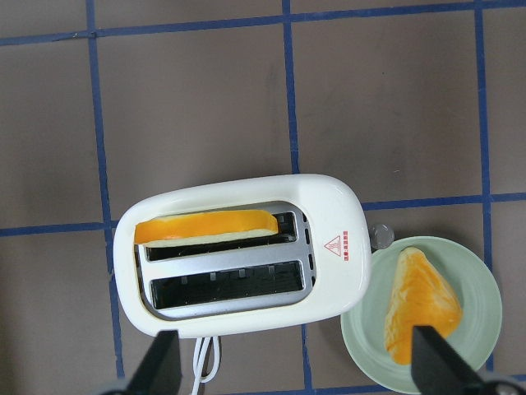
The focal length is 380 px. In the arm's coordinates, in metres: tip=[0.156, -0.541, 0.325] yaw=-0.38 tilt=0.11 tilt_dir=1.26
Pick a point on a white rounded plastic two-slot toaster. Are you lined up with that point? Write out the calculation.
White rounded plastic two-slot toaster: pixel (302, 275)
Spot straight below the gripper: (281, 265)
Error right in the picture: about 0.018 m
Error up in the picture: about -0.009 m
Picture right, in the arm's axes = (cos(yaw), sin(yaw)) = (cos(-0.38), sin(-0.38)) = (0.929, -0.371)
Picture up, in the arm's axes = (-sin(yaw), cos(yaw)) = (0.371, 0.929)
Move = error right * picture right + error up * picture up = 0.018 * (0.929, -0.371) + (-0.009) * (0.371, 0.929) = (0.013, -0.015) m
Target = tip + move = (0.156, -0.541) + (0.013, -0.015) = (0.169, -0.556) m
Distance to move = sqrt(0.013^2 + (-0.015)^2) = 0.01985 m
Lined up (within 0.02 m)? 0.01985 < 0.02, so yes
